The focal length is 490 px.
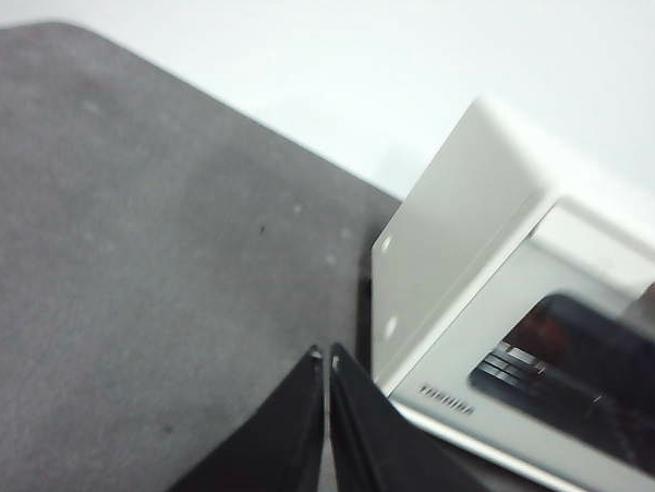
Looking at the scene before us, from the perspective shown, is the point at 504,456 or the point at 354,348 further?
the point at 354,348

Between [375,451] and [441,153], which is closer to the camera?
[375,451]

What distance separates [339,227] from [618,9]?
16.04 inches

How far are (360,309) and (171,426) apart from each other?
222 millimetres

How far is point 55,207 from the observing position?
366 millimetres

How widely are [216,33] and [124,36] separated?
0.410 feet

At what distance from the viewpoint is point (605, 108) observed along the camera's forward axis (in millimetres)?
646

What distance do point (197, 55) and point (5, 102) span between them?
0.28 metres

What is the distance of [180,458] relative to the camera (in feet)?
0.87

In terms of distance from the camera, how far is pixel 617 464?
35.8cm

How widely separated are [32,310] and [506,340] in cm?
28.1

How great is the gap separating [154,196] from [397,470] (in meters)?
0.41

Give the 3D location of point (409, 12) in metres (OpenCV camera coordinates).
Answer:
(0.100, -0.287, 0.608)

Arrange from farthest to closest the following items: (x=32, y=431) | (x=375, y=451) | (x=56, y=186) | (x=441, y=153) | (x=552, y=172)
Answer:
(x=441, y=153) > (x=56, y=186) > (x=552, y=172) > (x=32, y=431) > (x=375, y=451)

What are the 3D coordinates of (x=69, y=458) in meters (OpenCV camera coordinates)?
(-0.123, 0.101, 0.237)

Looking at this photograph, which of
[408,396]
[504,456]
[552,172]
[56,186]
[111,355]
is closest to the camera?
[552,172]

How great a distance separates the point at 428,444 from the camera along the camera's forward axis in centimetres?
7.5

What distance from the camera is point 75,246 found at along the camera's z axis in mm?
346

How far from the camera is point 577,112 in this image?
653 millimetres

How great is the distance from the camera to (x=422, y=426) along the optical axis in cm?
34.2

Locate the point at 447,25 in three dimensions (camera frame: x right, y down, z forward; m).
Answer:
(0.148, -0.272, 0.610)

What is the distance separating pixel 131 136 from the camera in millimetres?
501
